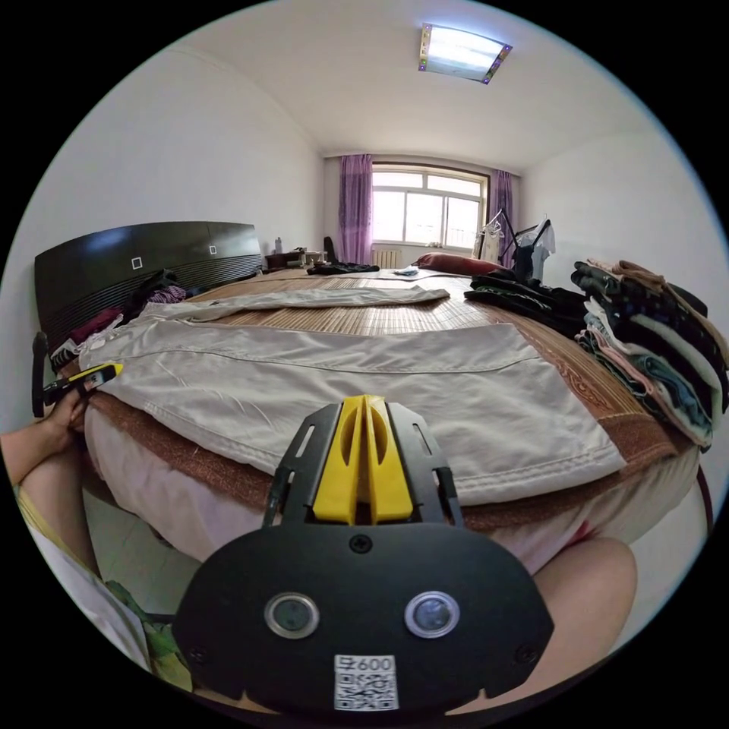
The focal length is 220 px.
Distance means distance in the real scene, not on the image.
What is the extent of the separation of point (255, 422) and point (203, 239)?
2.25 metres

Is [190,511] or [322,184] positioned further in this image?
[322,184]

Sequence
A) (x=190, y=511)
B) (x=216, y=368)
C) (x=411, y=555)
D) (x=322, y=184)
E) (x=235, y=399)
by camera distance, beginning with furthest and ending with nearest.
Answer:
(x=322, y=184) > (x=216, y=368) > (x=235, y=399) > (x=190, y=511) > (x=411, y=555)

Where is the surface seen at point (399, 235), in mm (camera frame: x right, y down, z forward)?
(784, -2701, 3745)

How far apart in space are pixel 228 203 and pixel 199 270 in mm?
915

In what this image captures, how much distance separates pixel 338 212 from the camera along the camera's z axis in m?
3.65

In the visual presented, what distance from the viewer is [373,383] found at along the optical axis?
0.866 ft

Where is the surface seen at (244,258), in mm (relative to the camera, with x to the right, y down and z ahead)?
(-1285, -1274, 2037)

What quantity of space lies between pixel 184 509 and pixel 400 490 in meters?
0.18

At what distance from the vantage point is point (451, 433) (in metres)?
0.19

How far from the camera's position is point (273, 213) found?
240.3 centimetres

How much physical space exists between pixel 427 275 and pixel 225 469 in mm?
1365

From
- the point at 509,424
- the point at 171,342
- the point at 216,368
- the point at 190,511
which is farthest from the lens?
the point at 171,342

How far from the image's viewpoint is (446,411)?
0.700 ft

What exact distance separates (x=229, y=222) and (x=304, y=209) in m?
1.84

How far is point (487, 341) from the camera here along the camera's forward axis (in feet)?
1.07

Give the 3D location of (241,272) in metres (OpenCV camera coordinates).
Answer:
(-1.296, -1.087, 2.023)

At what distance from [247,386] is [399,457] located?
0.759 ft

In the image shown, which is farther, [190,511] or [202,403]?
[202,403]

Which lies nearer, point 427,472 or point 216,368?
point 427,472

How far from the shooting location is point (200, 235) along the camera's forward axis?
1.42 metres

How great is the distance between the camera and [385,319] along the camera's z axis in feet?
1.62

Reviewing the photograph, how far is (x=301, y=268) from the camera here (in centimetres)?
228.9
